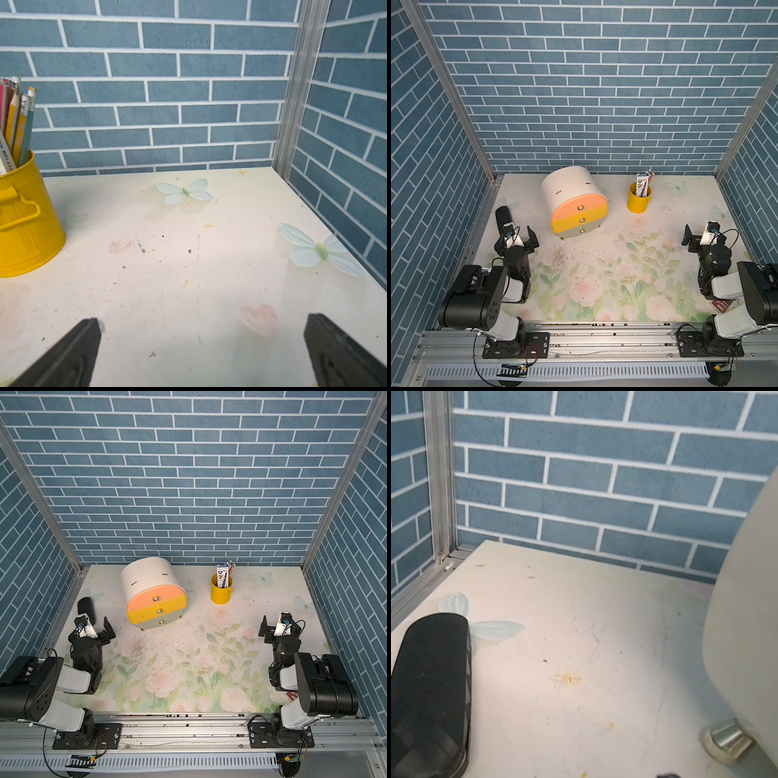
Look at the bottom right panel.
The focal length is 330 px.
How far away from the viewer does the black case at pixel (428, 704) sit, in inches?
7.9
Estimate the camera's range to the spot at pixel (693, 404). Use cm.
43.3
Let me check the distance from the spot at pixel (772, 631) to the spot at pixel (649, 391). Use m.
0.336
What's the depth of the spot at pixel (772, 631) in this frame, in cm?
19.2
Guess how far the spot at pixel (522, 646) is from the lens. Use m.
0.320
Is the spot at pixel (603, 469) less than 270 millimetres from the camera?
No
